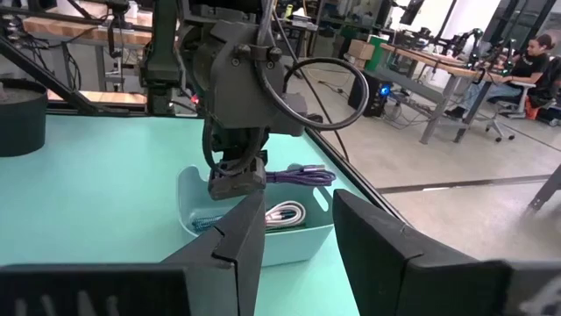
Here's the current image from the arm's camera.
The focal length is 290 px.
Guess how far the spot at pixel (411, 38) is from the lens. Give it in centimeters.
The camera is 326.3 centimeters from the spot at pixel (411, 38).
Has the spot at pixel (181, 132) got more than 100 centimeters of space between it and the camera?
Nope
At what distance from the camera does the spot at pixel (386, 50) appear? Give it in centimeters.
340.9 centimeters, roughly.
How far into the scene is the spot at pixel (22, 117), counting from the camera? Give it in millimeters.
Somewhere near 417 millimeters.
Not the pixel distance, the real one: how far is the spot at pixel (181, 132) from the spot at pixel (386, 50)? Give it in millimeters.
Around 3412 millimeters.
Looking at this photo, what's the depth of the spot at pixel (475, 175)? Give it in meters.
Maybe 2.544 meters.
